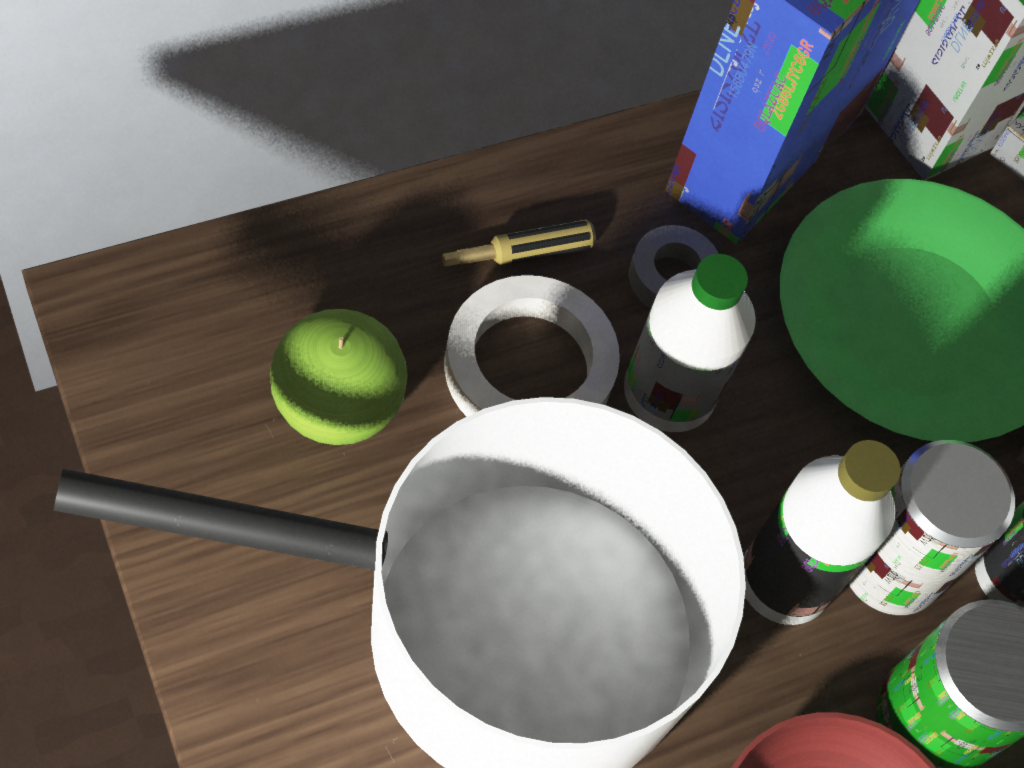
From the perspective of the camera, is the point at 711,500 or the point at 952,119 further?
the point at 952,119

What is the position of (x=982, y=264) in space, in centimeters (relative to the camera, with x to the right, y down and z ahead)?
(32.4, -8.2, 113.6)

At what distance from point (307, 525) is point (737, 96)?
1.263 feet

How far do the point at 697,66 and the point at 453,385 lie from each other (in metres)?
0.79

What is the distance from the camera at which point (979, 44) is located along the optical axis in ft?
3.48

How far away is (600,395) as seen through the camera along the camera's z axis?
3.397ft

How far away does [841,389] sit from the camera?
3.485 feet

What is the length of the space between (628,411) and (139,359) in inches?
12.25

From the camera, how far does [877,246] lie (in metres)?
1.14

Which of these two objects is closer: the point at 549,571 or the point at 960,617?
the point at 960,617

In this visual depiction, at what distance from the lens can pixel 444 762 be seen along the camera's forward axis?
933mm

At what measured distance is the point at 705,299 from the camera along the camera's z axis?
3.096 ft

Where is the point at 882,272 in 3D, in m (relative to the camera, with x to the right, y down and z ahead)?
(0.253, -0.076, 1.128)

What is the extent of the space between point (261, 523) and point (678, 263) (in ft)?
1.26

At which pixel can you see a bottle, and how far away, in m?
(821, 533), 0.898 m

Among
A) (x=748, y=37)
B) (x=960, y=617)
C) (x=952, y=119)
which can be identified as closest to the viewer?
(x=960, y=617)

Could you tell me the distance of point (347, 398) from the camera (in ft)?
3.17

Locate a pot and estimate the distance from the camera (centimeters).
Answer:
(516, 581), 99.3 centimeters

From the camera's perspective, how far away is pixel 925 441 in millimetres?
1076
